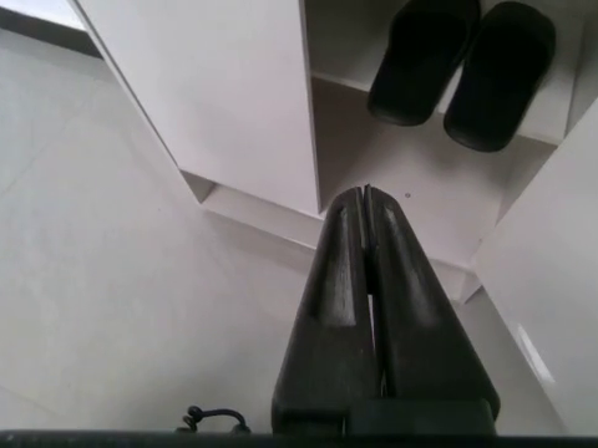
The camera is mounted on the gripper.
Operator: What is the true 3D distance from point <120, 154> to point <335, 60> (centimetres)? Format: JSON
Robot: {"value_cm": 66.7}
Operator: What's the distance to point <335, 60> from the camera position (centimetres)? Format: JSON
Robot: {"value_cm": 52.2}
Operator: how far between point <41, 330> and point <247, 366>
In centimetres, please. Format: JSON
Robot: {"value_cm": 42.9}
